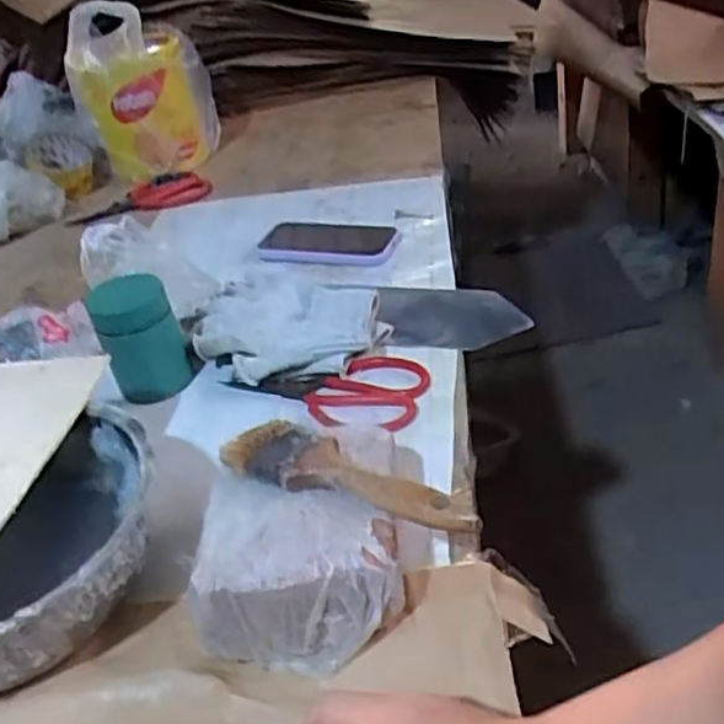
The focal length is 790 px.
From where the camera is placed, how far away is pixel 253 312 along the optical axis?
737 millimetres

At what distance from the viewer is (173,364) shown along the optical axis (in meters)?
0.703

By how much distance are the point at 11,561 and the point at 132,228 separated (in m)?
0.448

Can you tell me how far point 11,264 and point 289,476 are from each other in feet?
2.190

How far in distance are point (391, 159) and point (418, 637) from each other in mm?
834

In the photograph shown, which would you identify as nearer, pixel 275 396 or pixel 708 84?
pixel 275 396

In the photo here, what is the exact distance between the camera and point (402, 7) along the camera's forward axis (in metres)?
1.602

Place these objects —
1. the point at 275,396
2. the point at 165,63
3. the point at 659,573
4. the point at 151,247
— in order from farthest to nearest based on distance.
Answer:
the point at 659,573 > the point at 165,63 > the point at 151,247 > the point at 275,396

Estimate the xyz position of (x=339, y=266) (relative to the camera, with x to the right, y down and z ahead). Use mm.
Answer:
(-22, -102, 854)

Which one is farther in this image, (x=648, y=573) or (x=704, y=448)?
(x=704, y=448)

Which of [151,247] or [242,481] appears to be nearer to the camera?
[242,481]

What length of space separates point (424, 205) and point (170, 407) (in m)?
0.437

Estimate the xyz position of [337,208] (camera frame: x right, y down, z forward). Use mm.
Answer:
(-29, -194, 1016)

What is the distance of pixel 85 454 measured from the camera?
0.567 metres

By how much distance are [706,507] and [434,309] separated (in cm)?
92.5

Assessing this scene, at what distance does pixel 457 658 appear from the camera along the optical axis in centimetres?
41.6

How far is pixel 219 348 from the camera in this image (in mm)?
704

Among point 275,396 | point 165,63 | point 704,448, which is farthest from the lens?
point 704,448

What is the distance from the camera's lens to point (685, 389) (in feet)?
5.265

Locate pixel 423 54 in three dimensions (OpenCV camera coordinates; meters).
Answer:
(0.119, -0.577, 1.509)

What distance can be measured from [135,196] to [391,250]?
443mm

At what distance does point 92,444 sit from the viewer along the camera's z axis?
1.860 feet

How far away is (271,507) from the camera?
0.464m
